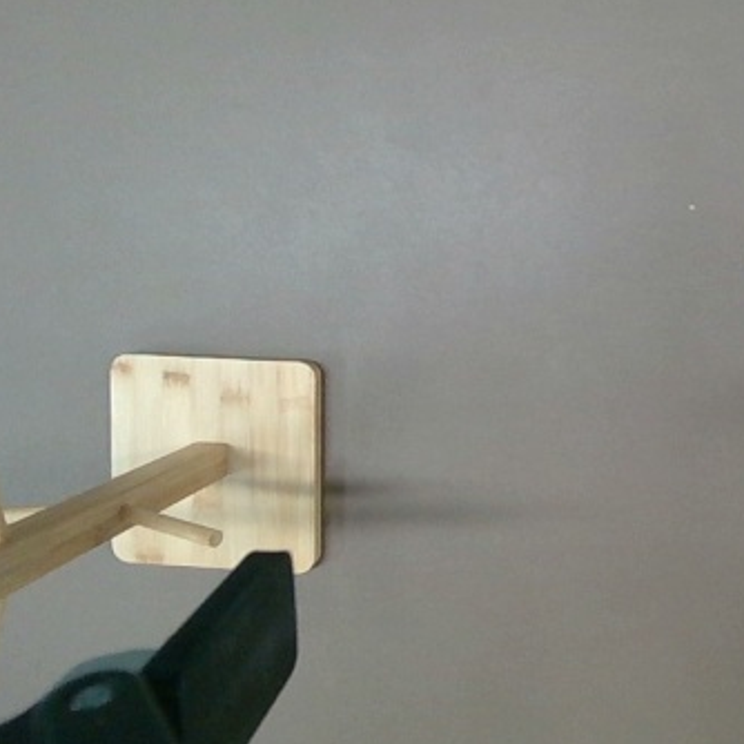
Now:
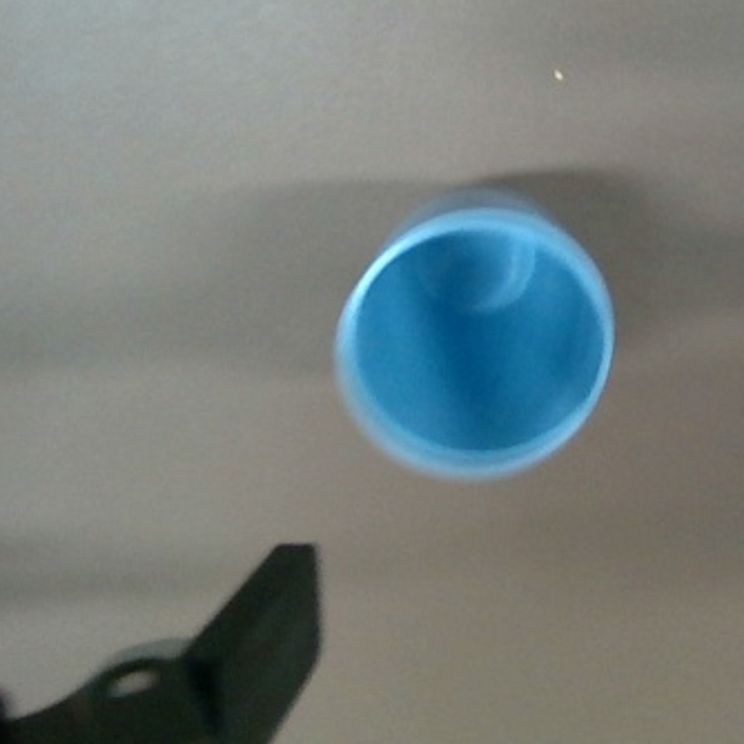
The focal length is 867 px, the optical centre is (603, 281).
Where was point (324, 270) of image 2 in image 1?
[564, 317]
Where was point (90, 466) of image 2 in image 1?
[435, 434]
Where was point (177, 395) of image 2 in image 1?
[483, 391]
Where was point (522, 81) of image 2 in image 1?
[669, 209]
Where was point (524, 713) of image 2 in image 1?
[684, 624]
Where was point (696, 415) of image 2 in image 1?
out of view
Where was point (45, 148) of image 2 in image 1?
[431, 255]
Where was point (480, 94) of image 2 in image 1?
[647, 217]
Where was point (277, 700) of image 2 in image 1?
on the gripper
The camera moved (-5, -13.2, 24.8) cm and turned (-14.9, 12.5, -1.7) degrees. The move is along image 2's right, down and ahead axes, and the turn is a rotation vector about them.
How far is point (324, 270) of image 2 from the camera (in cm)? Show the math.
In image 1: (564, 317)
Lens distortion: small
With the camera's turn undone = (564, 317) rotated by (14.9, -12.5, 1.7) degrees = (367, 81)
Shift in y = 81 − 270 = -189 px
Pixels from centre = 81 − 281 = -200 px
Depth = (focal length × move down − pixels from centre × move ahead) ÷ shift = (867 × (-13.2) − (-200) × 24.8) ÷ (-189) = (-11444.4 − (-4960)) ÷ (-189) = -6484.4 ÷ (-189) = 34.3 cm
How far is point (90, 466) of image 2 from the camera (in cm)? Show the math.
In image 1: (435, 434)
Lens distortion: small
With the camera's turn undone = (435, 434) rotated by (14.9, -12.5, 1.7) degrees = (228, 200)
Shift in y = 200 − 466 = -266 px
Pixels from centre = 200 − 281 = -81 px
Depth = (focal length × move down − pixels from centre × move ahead) ÷ shift = (867 × (-13.2) − (-81) × 24.8) ÷ (-266) = (-11444.4 − (-2008.8)) ÷ (-266) = -9435.6 ÷ (-266) = 35.5 cm
